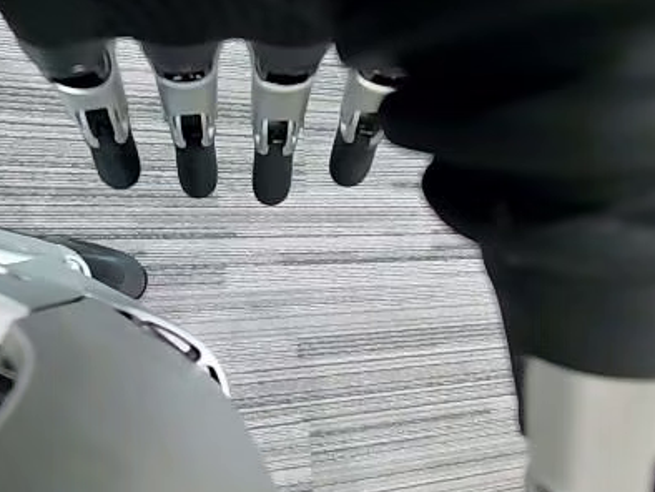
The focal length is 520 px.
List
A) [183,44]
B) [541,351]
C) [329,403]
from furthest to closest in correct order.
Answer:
[329,403] → [183,44] → [541,351]

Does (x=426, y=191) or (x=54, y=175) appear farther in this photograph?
(x=54, y=175)

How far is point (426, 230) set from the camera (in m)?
0.749

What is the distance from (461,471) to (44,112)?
2.357 ft

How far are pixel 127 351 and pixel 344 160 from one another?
3.73 inches

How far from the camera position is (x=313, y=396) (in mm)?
666

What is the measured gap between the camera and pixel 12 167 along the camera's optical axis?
52.9cm

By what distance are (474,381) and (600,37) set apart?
2.551 feet

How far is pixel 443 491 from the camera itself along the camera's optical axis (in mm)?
743

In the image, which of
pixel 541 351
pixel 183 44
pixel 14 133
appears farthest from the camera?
pixel 14 133

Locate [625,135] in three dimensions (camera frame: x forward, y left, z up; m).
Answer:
(0.053, -0.027, 0.010)

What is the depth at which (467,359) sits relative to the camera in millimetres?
770

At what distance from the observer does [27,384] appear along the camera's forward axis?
9.3 cm

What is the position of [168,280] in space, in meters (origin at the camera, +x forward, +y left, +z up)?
(0.594, 0.186, -0.040)

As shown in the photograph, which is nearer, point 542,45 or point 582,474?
point 542,45

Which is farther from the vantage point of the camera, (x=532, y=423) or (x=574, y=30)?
(x=532, y=423)

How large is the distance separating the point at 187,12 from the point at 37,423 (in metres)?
0.072

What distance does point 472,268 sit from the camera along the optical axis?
2.559ft

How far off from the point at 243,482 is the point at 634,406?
73 millimetres

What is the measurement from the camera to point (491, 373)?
78.6 cm

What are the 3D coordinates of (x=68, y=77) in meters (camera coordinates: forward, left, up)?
(0.117, 0.058, 0.038)

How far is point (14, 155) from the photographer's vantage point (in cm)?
53.1

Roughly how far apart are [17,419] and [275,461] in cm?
61.1
